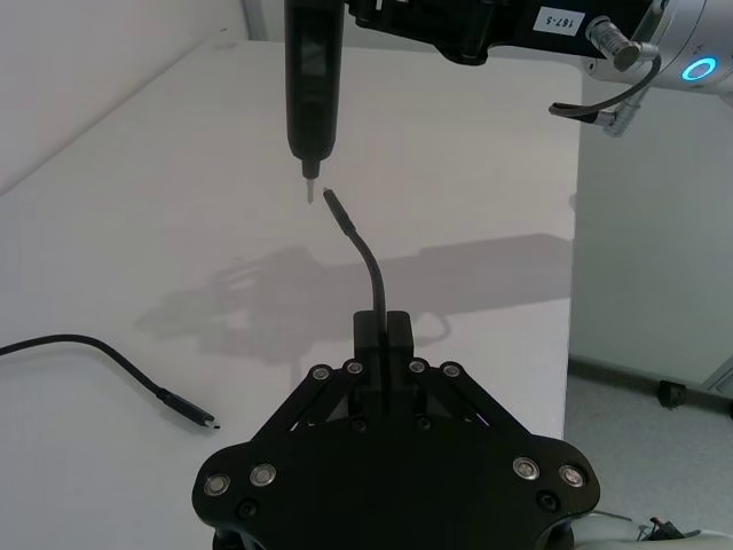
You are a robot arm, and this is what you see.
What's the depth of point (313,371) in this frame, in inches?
Around 5.7 in
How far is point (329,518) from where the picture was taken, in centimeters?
Around 8.8 cm
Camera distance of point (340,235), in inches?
Around 14.1 in
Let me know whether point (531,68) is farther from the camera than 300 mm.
Yes
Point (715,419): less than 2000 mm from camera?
Yes
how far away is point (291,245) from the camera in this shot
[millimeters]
Around 353 mm
